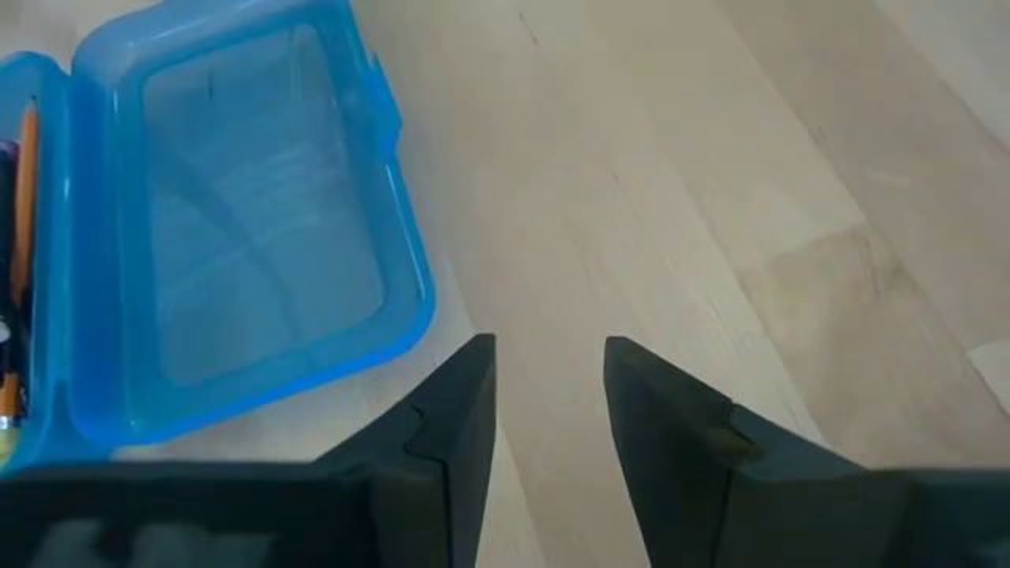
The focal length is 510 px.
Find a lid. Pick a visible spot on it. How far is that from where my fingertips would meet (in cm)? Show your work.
Where the fingertips would meet: at (554, 371), depth ≈ 10.9 cm
Lid: at (250, 275), depth ≈ 22.7 cm
Forward = object depth - fingertip depth = 22.7 - 10.9 = 11.8 cm
Right of the fingertips ≈ -12.5 cm
Down from the fingertips ≈ -2.3 cm
Straight-line distance = √(forward² + right² + down²) = √(11.8² + (-12.5)² + (-2.3)²) = 17.3 cm
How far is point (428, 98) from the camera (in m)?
0.237
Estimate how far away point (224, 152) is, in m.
0.257
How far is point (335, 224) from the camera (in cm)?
22.4
